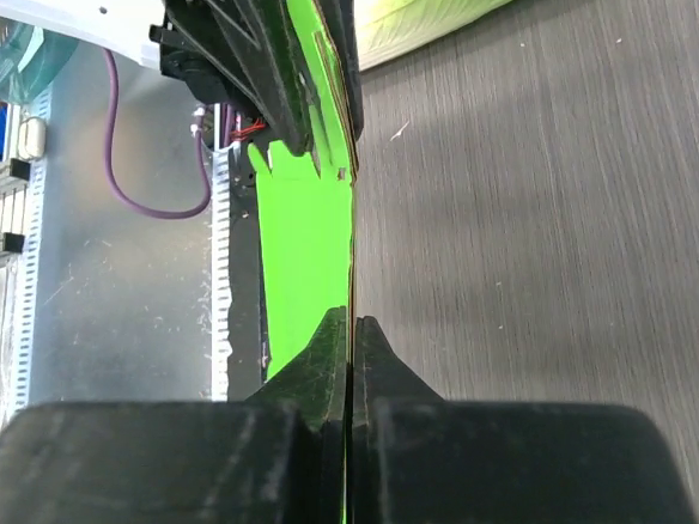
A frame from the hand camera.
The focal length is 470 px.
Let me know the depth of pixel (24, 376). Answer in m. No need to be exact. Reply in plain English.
Seen from the camera, pixel (24, 376) lies at a depth of 0.66 m.
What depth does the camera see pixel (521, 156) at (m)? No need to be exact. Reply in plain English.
The camera sees pixel (521, 156) at a depth of 0.38 m.
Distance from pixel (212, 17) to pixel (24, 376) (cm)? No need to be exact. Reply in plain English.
Straight-line distance, pixel (24, 376) to pixel (212, 17): 68 cm.
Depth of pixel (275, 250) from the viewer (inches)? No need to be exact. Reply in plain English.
Seen from the camera, pixel (275, 250) lies at a depth of 9 in.
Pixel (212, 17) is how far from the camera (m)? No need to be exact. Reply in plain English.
In camera coordinates, pixel (212, 17) has a depth of 0.18 m.
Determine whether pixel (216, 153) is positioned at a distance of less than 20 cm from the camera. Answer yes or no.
no
